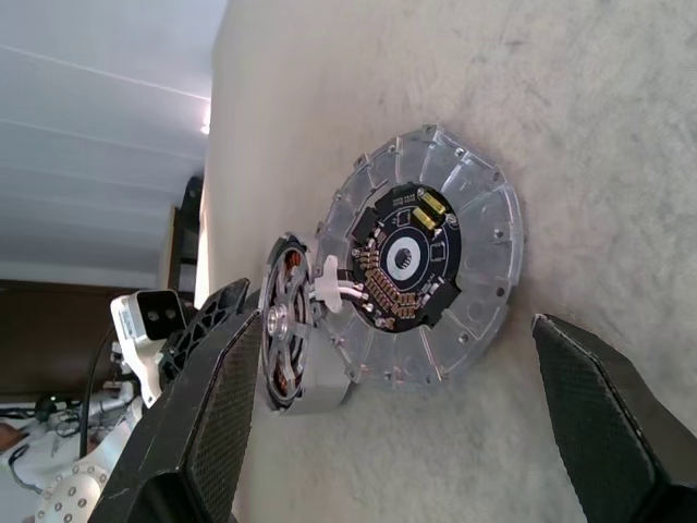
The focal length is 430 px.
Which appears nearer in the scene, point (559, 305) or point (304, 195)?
point (559, 305)

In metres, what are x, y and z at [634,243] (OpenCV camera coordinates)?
(0.063, -0.003, 0.093)

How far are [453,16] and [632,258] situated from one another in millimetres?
109

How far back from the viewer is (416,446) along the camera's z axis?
0.145m

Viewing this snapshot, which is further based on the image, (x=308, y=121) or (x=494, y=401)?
(x=308, y=121)

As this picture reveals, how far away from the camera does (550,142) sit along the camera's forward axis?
0.368 feet

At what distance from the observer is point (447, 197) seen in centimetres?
13.4

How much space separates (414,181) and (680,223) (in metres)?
0.076

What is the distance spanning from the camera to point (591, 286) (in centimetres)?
9.9

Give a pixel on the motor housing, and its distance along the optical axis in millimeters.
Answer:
[291, 326], 189 millimeters

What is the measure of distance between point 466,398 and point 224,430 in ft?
0.253

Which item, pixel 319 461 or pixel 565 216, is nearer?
pixel 565 216

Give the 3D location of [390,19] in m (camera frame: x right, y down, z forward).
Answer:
(0.022, -0.110, 0.198)

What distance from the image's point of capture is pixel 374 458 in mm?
170

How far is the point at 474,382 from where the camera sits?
124mm

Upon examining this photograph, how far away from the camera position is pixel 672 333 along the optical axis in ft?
0.283

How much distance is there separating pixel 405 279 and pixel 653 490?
90 mm

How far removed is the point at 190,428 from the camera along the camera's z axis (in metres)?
0.065
